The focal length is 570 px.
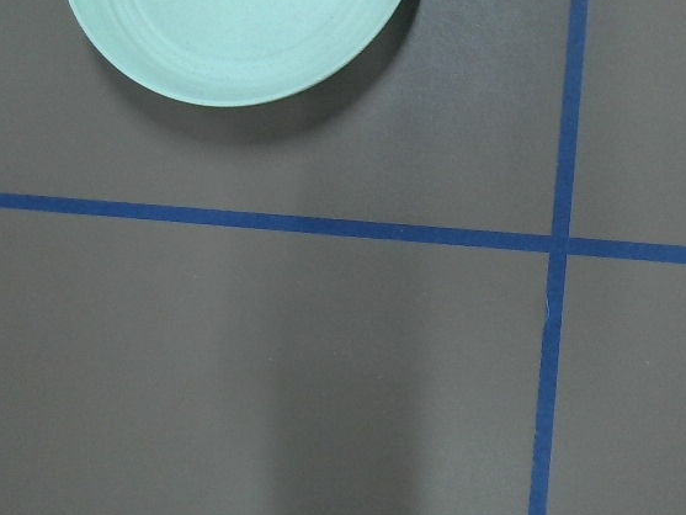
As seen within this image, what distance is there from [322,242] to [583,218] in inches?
6.22

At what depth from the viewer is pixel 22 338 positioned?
0.39 metres

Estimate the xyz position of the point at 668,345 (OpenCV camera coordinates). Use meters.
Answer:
(0.189, 0.051, 0.325)

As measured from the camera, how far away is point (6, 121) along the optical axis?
394mm

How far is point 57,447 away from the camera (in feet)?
1.24

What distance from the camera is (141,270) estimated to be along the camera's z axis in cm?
37.5

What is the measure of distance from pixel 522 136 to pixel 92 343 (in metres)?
0.30

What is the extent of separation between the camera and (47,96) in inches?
15.38

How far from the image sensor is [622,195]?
0.33 m

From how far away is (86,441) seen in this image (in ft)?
1.23

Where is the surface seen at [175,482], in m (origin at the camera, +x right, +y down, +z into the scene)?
(-0.108, 0.145, 0.366)

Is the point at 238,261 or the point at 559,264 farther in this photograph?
the point at 238,261

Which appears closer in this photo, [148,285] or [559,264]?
[559,264]

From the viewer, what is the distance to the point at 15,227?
1.280 feet

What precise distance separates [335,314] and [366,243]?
1.92 inches

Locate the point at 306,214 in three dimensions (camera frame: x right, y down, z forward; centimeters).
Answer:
(-2.3, -2.7, 36.0)

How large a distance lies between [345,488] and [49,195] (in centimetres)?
27.4

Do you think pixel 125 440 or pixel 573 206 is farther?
pixel 125 440

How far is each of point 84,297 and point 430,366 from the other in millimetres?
232

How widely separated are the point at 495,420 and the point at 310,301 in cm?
13.4

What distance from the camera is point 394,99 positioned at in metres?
0.35
